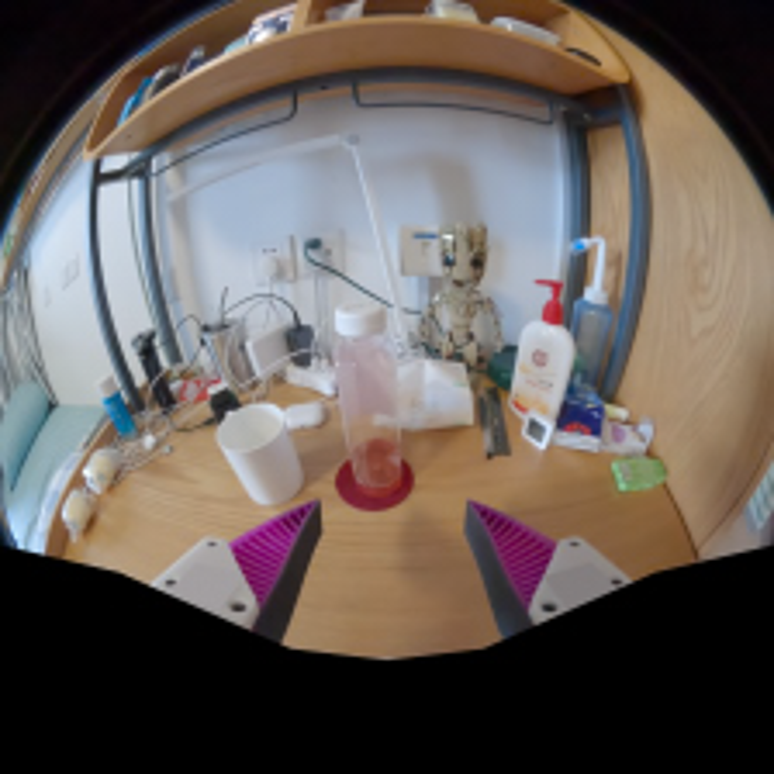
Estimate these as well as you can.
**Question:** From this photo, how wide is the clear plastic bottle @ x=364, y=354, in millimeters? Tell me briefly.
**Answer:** Something like 44mm.

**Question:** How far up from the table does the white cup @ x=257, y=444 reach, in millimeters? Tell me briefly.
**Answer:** I'd say 89mm.

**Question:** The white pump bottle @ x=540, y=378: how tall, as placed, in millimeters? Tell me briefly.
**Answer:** Its top is 154mm up.

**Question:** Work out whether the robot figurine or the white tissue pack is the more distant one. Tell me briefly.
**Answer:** That would be the robot figurine.

